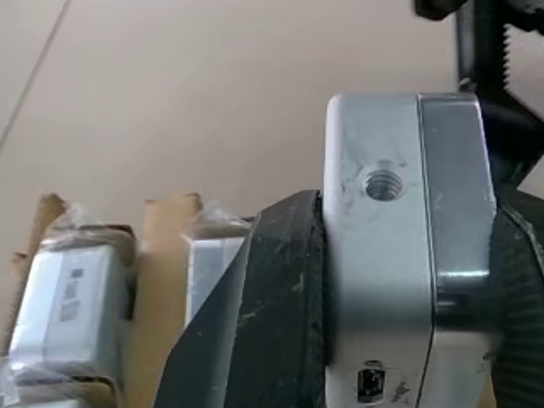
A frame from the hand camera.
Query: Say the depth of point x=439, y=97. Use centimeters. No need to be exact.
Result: Approximately 10 cm.
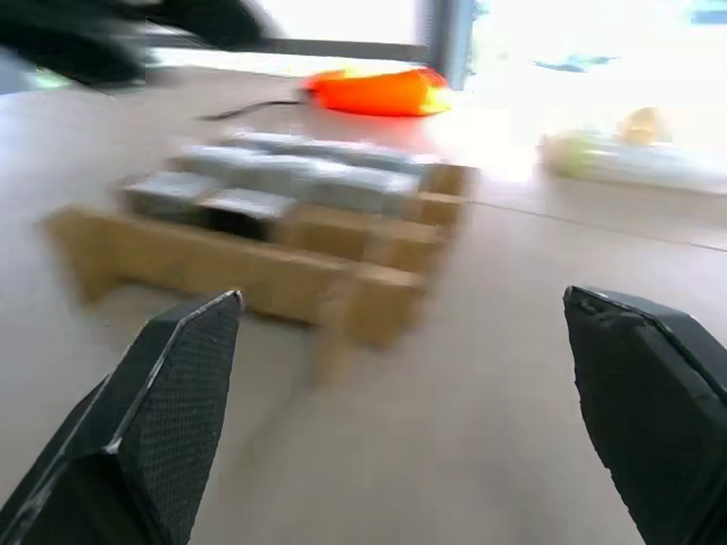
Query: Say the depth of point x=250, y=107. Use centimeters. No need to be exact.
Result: Approximately 59 cm.
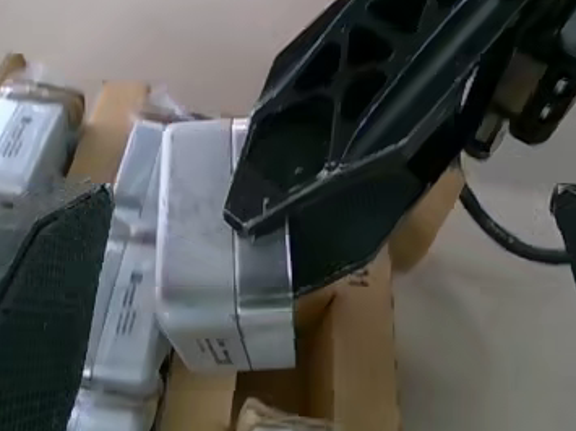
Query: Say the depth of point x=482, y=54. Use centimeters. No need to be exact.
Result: Approximately 11 cm.
